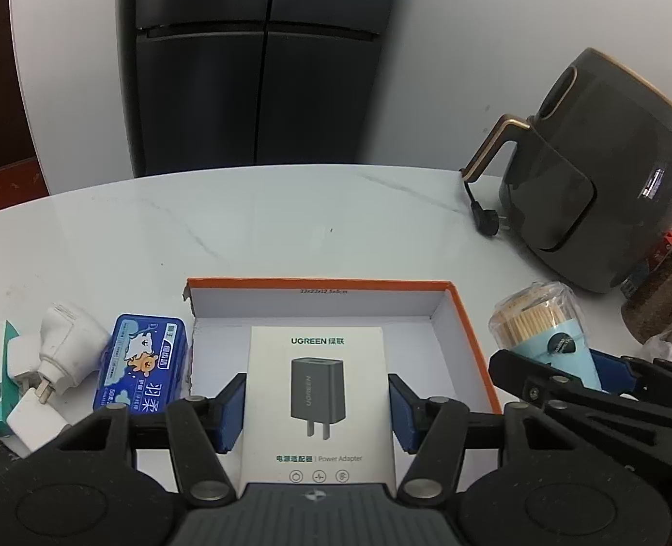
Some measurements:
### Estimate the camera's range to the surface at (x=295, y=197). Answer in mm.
The depth is 433 millimeters.

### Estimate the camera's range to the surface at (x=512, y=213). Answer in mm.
The depth is 455 millimeters.

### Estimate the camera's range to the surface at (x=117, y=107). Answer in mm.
The depth is 887 millimeters.

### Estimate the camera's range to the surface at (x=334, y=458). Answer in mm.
The depth is 112 millimeters.

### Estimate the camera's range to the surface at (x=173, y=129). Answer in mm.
The depth is 1049 millimeters.

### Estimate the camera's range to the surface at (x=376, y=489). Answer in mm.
The depth is 58 millimeters.

